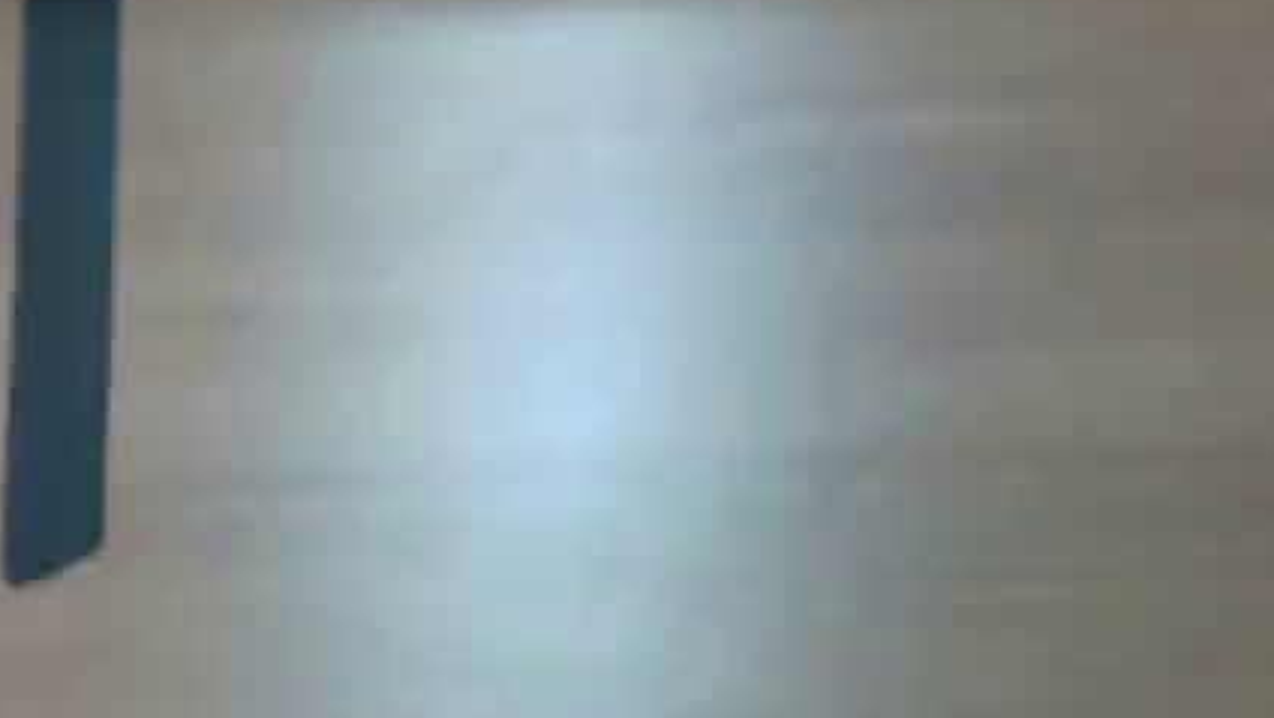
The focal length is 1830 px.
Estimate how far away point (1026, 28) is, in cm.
40.6
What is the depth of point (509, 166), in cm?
41.4
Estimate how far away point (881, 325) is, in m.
0.399
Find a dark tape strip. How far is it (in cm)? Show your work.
Location: (70, 25)
Edge pixels: (15, 244), (114, 248)
Apparent size = sqrt((114 - 15)^2 + (248 - 244)^2) = 99 px
Actual size: about 2.3 cm
Distance from the camera = focal length * actual size / apparent size = 1830 * 2.3 / 99 = 42.5 cm
